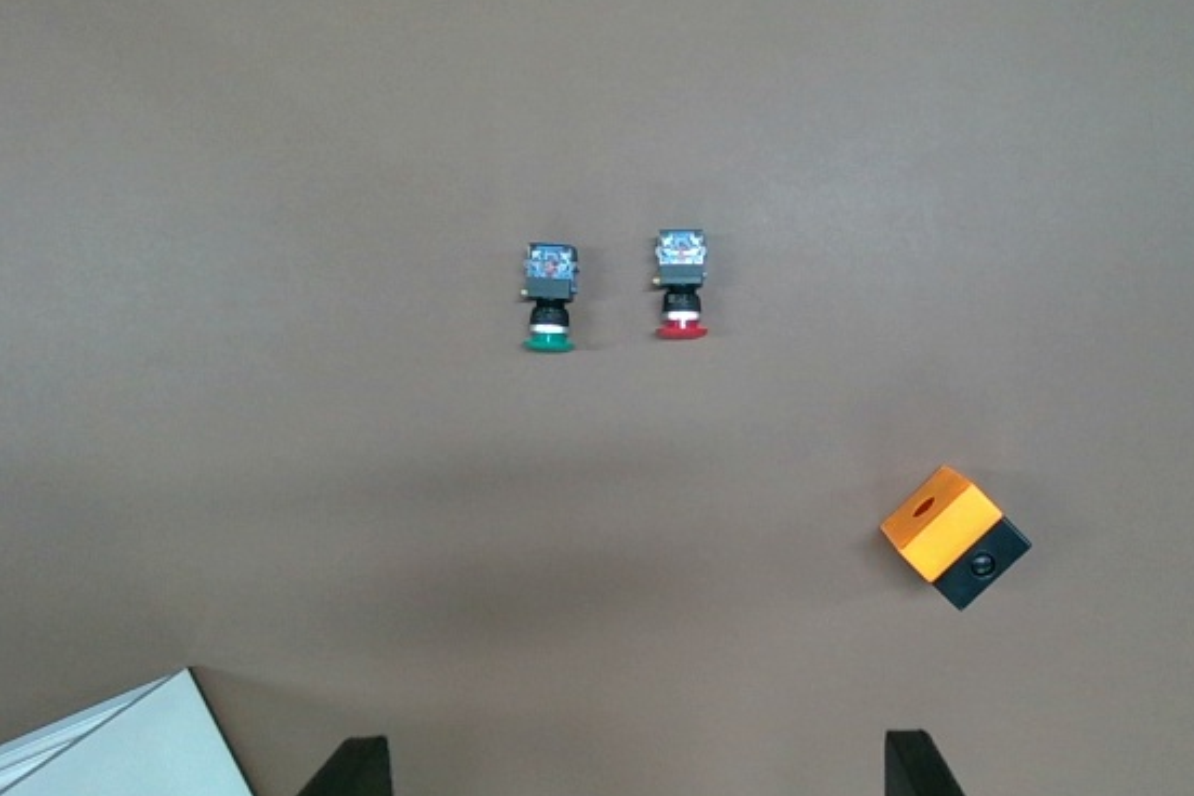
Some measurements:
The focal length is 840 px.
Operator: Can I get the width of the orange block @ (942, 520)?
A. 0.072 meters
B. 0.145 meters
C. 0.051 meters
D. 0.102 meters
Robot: A
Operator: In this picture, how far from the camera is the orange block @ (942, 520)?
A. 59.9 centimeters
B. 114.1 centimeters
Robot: A
